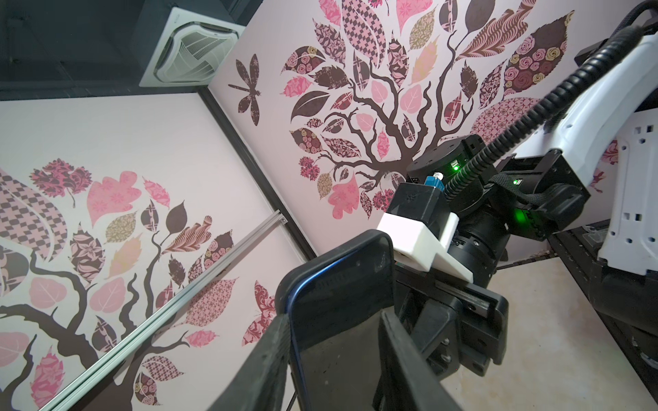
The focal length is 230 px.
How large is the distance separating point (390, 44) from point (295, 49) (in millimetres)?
286

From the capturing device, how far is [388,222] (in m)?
0.15

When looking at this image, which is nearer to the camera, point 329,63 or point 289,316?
point 289,316

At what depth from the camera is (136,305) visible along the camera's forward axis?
0.52 metres

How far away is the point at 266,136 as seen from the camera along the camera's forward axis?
85.7cm

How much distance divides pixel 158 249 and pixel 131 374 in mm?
248

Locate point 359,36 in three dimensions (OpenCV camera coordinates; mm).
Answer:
(72, -397, 611)

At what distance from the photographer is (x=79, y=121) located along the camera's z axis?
0.56 meters

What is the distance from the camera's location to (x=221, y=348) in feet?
2.05

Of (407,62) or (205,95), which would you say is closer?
(407,62)

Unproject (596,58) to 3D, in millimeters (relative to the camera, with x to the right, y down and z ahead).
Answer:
(124, -60, 107)

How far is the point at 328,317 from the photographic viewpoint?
10.8 cm

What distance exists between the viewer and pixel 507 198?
0.23 meters

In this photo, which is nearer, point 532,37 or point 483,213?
point 483,213

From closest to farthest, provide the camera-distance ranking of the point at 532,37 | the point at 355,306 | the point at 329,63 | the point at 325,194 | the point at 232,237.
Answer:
1. the point at 355,306
2. the point at 532,37
3. the point at 329,63
4. the point at 232,237
5. the point at 325,194

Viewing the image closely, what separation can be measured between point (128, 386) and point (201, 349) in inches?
5.69

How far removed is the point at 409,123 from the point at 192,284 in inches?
28.00

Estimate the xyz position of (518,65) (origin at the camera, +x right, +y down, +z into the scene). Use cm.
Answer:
(41.0, -26.9, 50.7)

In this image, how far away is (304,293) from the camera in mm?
98

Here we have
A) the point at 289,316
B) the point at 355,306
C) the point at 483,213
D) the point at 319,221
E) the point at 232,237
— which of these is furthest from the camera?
the point at 319,221

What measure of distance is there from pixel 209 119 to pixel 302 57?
425mm

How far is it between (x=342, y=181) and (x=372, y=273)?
671 mm

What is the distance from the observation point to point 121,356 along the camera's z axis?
0.46m
